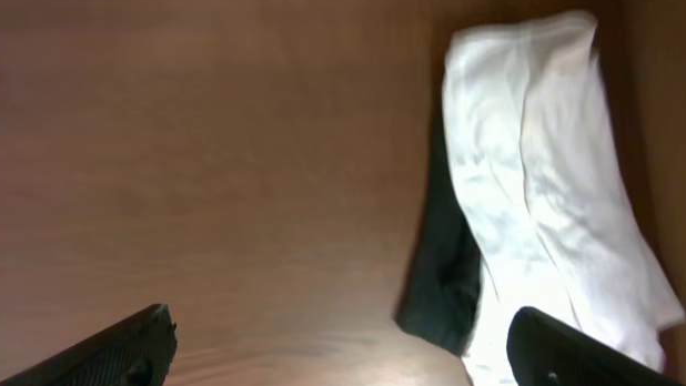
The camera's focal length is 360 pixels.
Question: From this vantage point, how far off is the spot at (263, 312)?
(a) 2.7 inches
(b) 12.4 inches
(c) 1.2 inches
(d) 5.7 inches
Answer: b

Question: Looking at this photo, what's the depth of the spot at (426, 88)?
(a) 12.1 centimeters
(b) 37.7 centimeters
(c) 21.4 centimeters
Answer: b

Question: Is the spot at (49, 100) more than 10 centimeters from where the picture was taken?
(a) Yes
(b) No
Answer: a

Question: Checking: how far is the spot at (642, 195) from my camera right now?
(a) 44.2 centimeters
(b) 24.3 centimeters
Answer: a

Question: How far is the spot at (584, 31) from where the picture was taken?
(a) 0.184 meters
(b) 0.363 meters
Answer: b

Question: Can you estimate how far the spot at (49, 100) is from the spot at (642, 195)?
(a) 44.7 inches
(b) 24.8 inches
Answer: b

